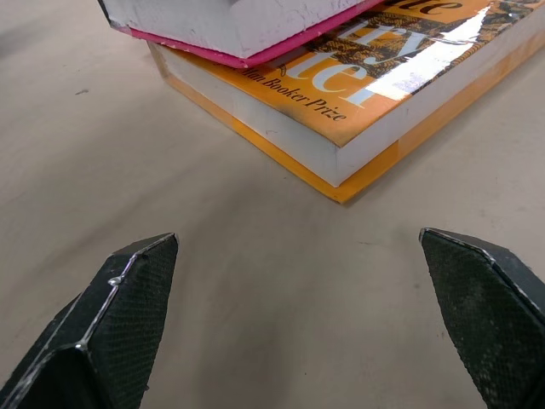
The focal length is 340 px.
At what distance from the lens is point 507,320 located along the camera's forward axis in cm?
6.3

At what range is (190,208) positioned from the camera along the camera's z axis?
145 millimetres

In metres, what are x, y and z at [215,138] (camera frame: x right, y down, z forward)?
(-0.027, -0.035, 0.176)

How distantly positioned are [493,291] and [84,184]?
173 millimetres

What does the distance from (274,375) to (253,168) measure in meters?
0.090

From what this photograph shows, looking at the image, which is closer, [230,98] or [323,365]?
[323,365]

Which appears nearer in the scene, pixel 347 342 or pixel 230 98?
pixel 347 342

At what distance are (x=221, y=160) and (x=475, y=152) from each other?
0.112 metres

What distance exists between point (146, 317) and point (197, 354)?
33mm

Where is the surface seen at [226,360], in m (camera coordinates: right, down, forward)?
(-0.012, 0.047, 0.099)

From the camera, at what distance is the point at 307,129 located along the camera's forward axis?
4.60 inches

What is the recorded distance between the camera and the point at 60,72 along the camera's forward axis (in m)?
0.268

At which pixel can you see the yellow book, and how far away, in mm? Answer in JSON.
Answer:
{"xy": [358, 94], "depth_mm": 123}

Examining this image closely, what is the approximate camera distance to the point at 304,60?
0.149 meters

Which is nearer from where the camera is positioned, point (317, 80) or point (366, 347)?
point (366, 347)

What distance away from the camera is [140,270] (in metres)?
0.075

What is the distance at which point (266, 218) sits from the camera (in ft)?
0.438

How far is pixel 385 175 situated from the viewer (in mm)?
137
